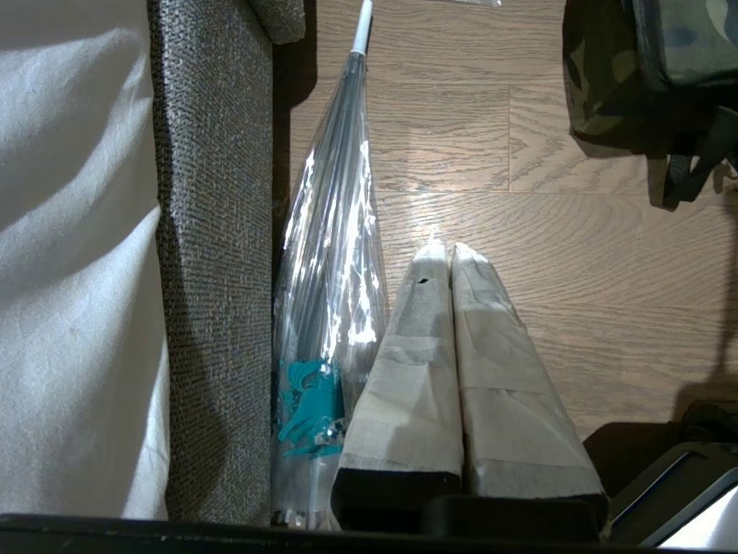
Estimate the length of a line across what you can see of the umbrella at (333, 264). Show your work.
Actual span ≈ 11.1 cm
Endpoints: (281, 263), (381, 265)
Span in the image = √((381 − 281)² + (265 − 263)²) = 100 px
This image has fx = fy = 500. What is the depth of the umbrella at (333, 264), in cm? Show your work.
Depth = focal length × actual span / span in the image = 500 × 11.1 / 100 = 55.5 cm
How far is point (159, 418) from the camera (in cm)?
25.0
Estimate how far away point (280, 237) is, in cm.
57.7
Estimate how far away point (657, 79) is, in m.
0.42
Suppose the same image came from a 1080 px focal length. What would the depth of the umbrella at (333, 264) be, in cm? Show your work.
Depth = focal length × actual span / span in the image = 1080 × 11.1 / 100 = 119.9 cm
